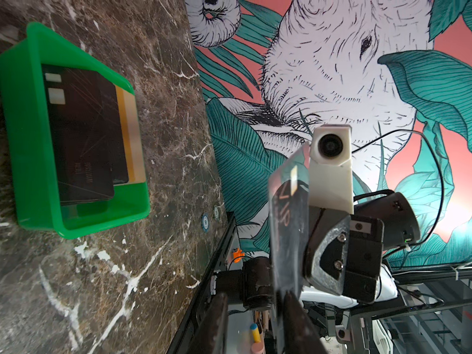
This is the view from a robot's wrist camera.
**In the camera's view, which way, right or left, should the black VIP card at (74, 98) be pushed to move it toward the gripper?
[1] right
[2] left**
[1]

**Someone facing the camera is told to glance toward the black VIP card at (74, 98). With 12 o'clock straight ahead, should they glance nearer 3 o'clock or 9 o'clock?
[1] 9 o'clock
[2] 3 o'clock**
[2]

